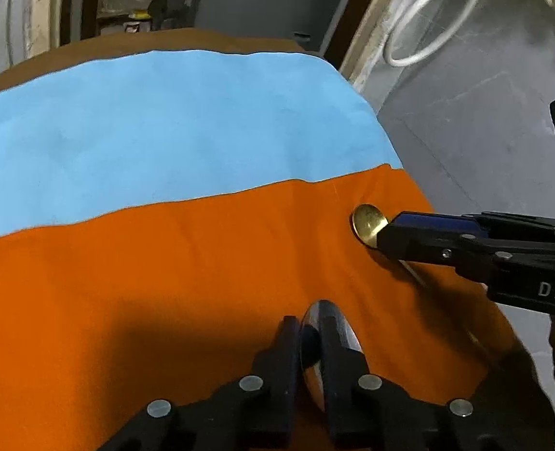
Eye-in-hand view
Prompt: Distance, the silver spoon located at x=319, y=308 to the gold spoon located at x=367, y=221?
[1] 17 mm
[2] 34 mm
[3] 134 mm
[4] 68 mm
Response: [4] 68 mm

Prompt: Checking: how far is the gold spoon located at x=367, y=221 from my camera right now?
[1] 43 mm
[2] 163 mm
[3] 84 mm
[4] 22 mm
Response: [2] 163 mm

Prompt: Can you see whether the blue cloth located at x=144, y=122 or the grey cabinet located at x=255, y=2 is farther from the camera?
[1] the grey cabinet
[2] the blue cloth
Response: [1] the grey cabinet

